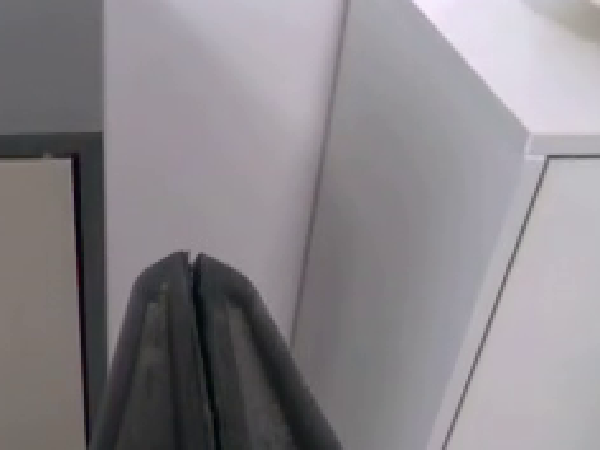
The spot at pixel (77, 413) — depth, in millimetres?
381 millimetres
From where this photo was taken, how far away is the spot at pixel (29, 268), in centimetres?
33.1 centimetres
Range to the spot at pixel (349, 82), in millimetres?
578 millimetres
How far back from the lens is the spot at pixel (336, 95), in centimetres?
60.3 centimetres
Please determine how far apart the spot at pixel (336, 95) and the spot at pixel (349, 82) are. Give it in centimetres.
2.6 centimetres
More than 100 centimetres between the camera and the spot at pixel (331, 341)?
no
